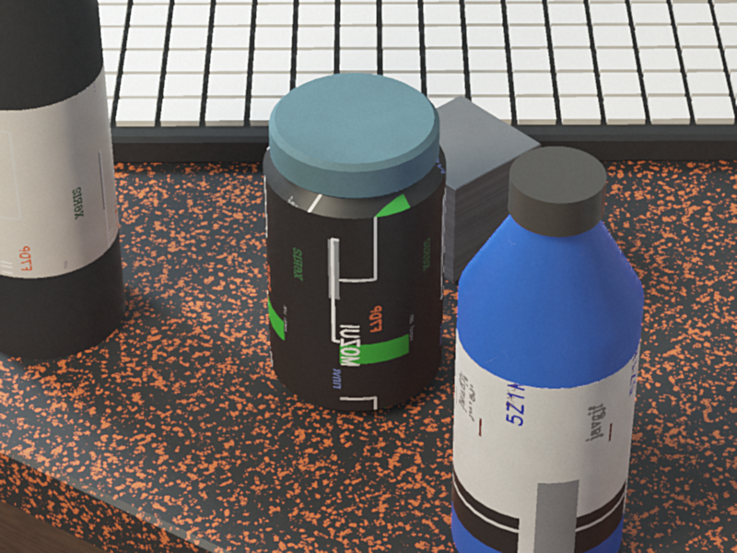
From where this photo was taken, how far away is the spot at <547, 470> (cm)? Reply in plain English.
It's about 74.2 cm away.
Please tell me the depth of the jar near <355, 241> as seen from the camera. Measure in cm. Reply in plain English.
That's 79.1 cm.
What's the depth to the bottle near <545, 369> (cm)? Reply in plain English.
The camera is 71.5 cm from the bottle near <545, 369>.
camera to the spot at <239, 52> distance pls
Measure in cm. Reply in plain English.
Somewhere near 100.9 cm.
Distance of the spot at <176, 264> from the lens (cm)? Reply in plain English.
It's about 91.8 cm away.
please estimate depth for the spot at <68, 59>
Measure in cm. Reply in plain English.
Approximately 79.7 cm.
